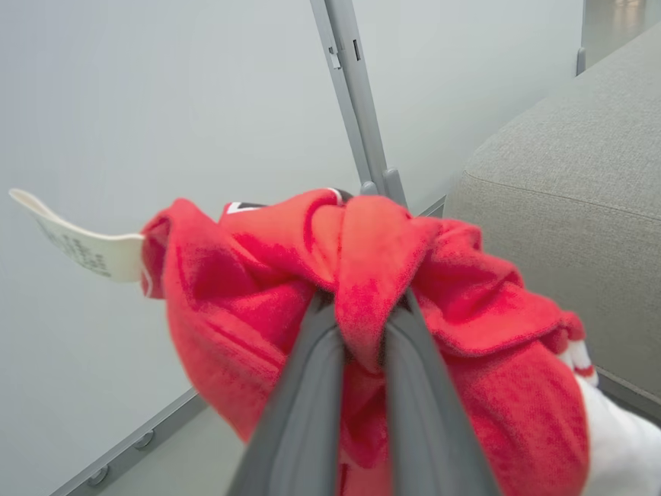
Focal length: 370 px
Q1. Depth estimate for the spot at (601, 126), please.
A1. 42.2 cm

Q2. Say how far the spot at (601, 126) is from the spot at (621, 177).
A2. 10.3 cm

Q3. What's the depth of the spot at (560, 46) in this frame?
A3. 98.8 cm

Q4. The spot at (614, 209) is how far from the camera?
A4. 34.9 cm

